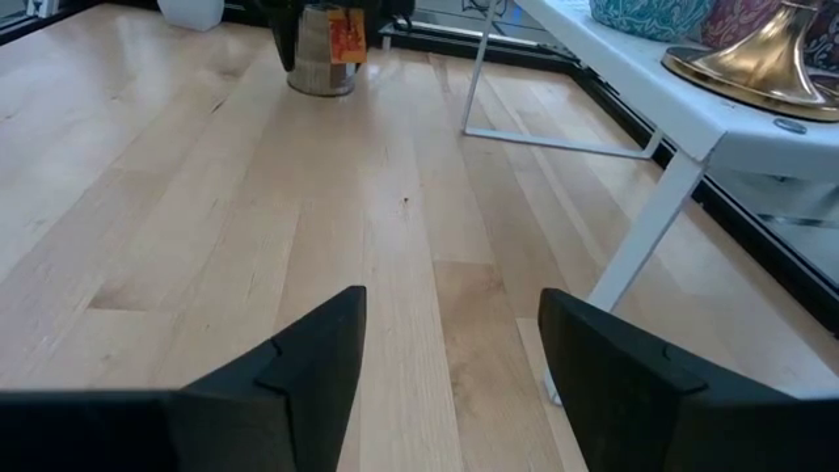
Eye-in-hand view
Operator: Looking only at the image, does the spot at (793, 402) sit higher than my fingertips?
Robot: no
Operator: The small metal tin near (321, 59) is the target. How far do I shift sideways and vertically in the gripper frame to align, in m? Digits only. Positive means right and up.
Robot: [-0.114, 0.071]
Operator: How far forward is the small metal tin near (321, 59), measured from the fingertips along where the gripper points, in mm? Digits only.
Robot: 390
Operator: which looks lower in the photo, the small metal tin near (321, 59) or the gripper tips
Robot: the gripper tips
